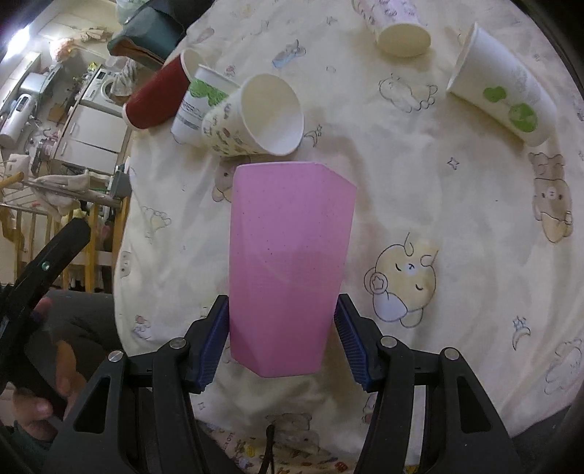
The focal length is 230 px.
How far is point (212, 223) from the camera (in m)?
0.21
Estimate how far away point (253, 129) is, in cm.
14.5
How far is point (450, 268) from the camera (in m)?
0.11
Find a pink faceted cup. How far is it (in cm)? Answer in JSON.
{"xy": [288, 263], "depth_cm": 9.0}
